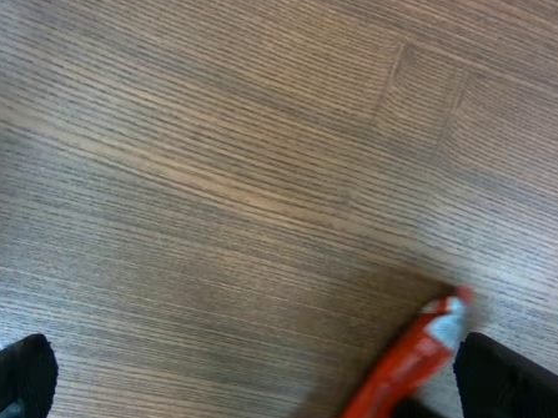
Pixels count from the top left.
Please compare the spot at 509,136 and the spot at 149,189 and say which is nearer to the camera. Use a full sentence.
Answer: Between the spot at 509,136 and the spot at 149,189, the lens is nearest to the spot at 149,189.
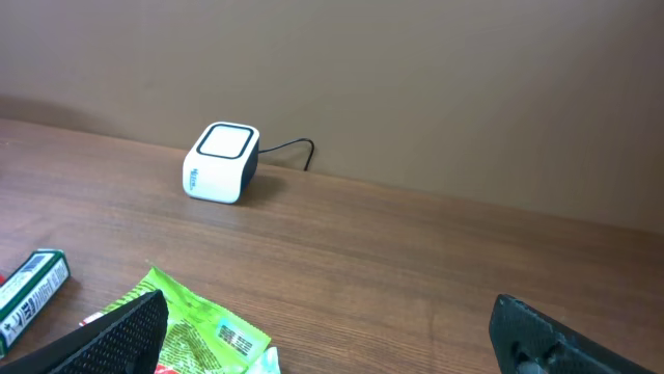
Please compare the spot at 457,20 and the spot at 225,336 and say which is nearer to the camera. Use a full sentence.
Answer: Between the spot at 457,20 and the spot at 225,336, the lens is nearest to the spot at 225,336.
